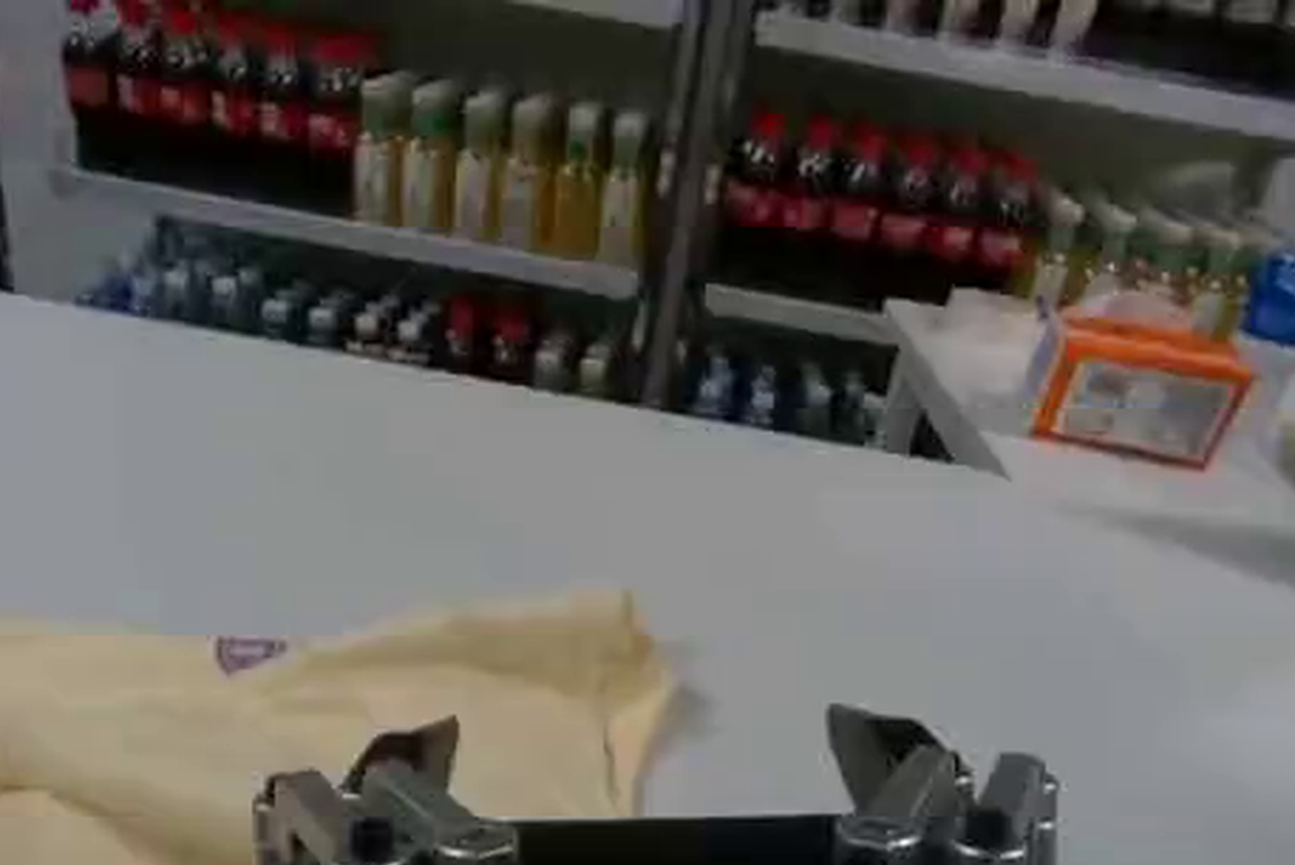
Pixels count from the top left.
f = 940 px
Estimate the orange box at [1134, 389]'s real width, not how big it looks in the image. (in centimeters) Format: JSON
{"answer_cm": 10.2}
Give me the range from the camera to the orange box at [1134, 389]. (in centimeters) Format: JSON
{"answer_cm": 74.2}
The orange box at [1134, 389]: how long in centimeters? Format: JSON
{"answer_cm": 15.6}
